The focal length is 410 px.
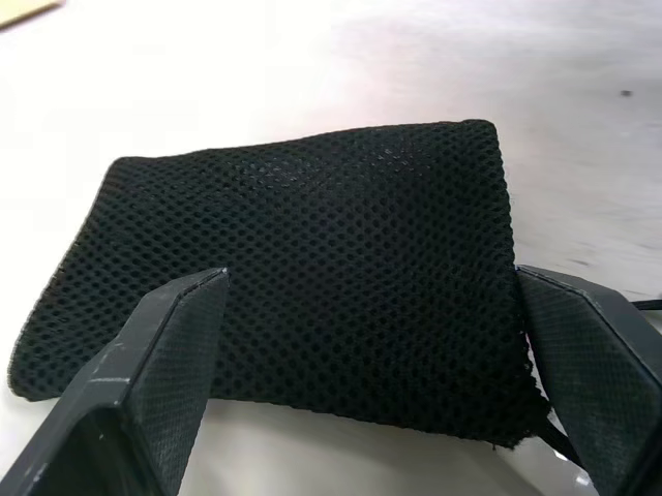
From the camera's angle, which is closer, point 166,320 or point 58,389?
point 166,320

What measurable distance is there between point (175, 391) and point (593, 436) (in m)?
0.072

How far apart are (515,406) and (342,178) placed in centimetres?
8.2

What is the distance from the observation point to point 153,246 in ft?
0.431

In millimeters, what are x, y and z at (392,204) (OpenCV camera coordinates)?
(18, -13, 122)

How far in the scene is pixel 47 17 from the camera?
25.4 cm

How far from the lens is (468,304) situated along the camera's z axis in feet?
0.333

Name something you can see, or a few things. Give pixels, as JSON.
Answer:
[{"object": "mesh pouch", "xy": [309, 270]}]

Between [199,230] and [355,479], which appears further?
[199,230]

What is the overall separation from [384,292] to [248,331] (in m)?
0.038

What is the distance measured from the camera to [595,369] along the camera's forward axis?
0.227 feet

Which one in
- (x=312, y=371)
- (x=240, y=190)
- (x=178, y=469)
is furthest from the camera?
(x=240, y=190)

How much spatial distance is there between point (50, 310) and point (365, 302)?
0.094 meters

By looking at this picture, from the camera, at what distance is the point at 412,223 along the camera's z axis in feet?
0.382

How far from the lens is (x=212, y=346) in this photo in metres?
0.088

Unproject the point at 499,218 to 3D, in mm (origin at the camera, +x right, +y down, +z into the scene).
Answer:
(46, -8, 111)

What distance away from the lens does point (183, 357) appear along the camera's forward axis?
0.237 feet

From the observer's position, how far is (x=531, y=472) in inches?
3.34
